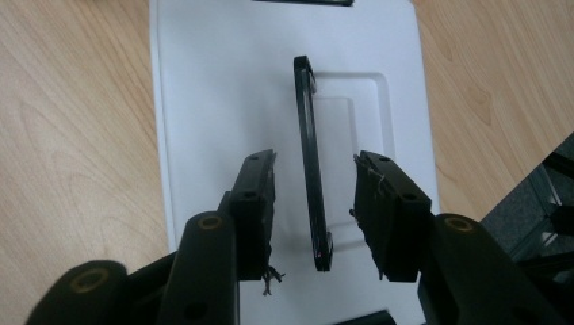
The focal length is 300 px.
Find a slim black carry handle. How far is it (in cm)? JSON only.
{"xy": [305, 90], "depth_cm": 14.2}
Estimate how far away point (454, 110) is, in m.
0.25
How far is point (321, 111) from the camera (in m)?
0.19
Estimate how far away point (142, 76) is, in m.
0.18
